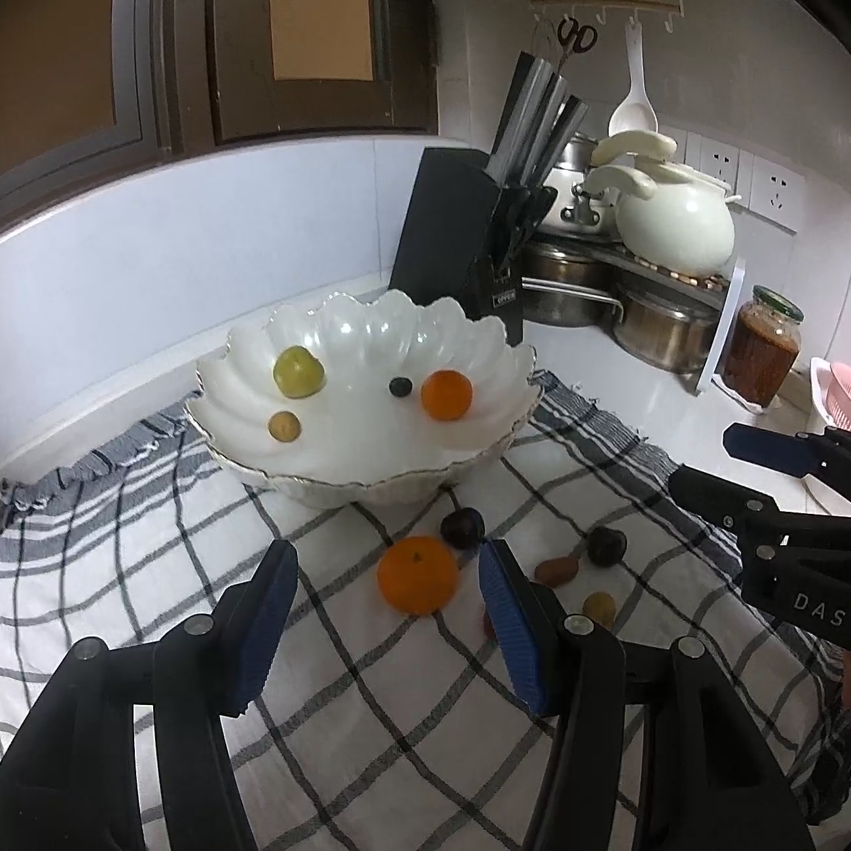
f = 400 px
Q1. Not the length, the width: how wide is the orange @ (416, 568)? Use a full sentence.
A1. Measured across, the orange @ (416, 568) comes to 0.05 metres.

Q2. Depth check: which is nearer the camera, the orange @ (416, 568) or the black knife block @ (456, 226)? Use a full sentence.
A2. Weighing the orange @ (416, 568) against the black knife block @ (456, 226) for camera distance, the nearer is the orange.

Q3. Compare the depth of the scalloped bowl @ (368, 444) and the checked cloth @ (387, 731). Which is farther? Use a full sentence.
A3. Between the scalloped bowl @ (368, 444) and the checked cloth @ (387, 731), the greater distance from the camera belongs to the scalloped bowl.

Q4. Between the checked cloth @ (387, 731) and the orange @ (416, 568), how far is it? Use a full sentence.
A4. The vector from the orange @ (416, 568) to the checked cloth @ (387, 731) has a length of 0.09 metres.

